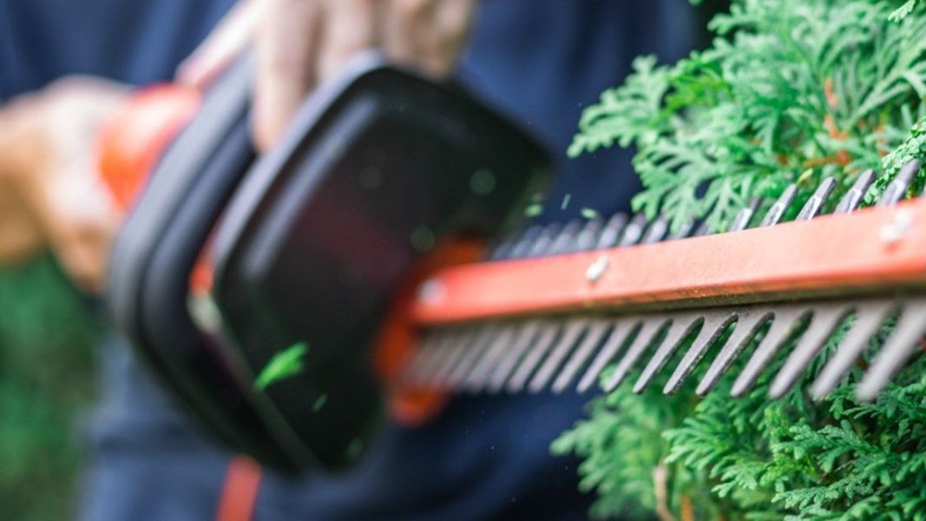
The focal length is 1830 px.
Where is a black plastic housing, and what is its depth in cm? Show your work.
Position in the image: (356, 238)
Endpoints: (256, 405), (445, 88)
Span in pixels = √((445 − 256)² + (405 − 88)²) = 369 px
Actual span ≈ 17.1 cm
Depth = focal length × actual span / span in pixels = 1830 × 17.1 / 369 = 84.8 cm
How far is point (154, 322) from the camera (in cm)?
88.5
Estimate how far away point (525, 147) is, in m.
0.91
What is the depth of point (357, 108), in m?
0.85
